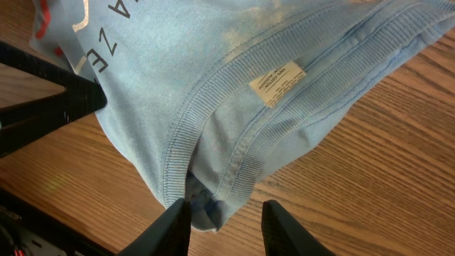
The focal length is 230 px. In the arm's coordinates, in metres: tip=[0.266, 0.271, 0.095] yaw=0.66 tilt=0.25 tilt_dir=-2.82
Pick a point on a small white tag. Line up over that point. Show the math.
Small white tag: pixel (274, 84)
Going straight down, the gripper lands at: (248, 148)
Error right in the picture ≈ 0.013 m
Error up in the picture ≈ 0.043 m
Picture right, in the arm's axes = (cos(yaw), sin(yaw)) = (cos(0.66), sin(0.66)) = (0.790, 0.613)
Picture up, in the arm's axes = (-sin(yaw), cos(yaw)) = (-0.613, 0.790)
Move = error right * picture right + error up * picture up = 0.013 * (0.790, 0.613) + 0.043 * (-0.613, 0.790) = (-0.016, 0.042) m
Goal = tip + move = (0.266, 0.271) + (-0.016, 0.042) = (0.250, 0.313) m
Distance to move = sqrt((-0.016)^2 + 0.042^2) = 0.045 m
Already lined up (within 0.02 m)? 0.045 >= 0.02, so no
